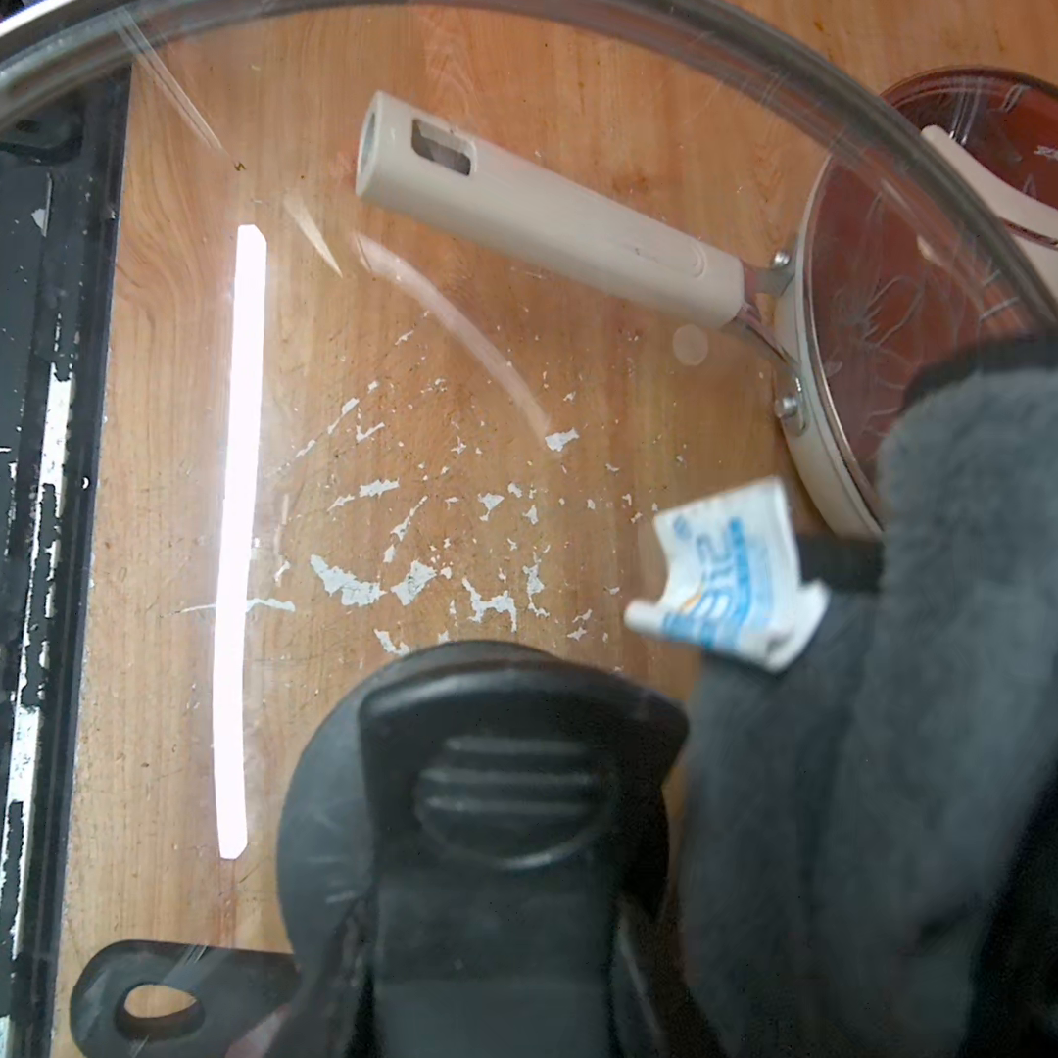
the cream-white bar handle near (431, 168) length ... 17.3 cm
